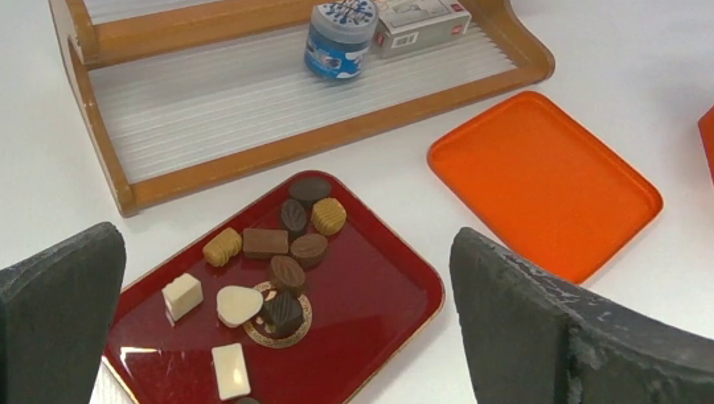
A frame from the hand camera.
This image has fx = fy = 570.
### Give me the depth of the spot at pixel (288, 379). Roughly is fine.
Looks like 42 cm.

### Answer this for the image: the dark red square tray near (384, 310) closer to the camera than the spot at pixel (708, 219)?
Yep

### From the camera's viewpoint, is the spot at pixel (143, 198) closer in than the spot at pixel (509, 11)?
Yep

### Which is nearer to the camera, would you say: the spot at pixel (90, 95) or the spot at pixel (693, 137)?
Pretty sure it's the spot at pixel (90, 95).

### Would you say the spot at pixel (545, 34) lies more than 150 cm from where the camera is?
Nope

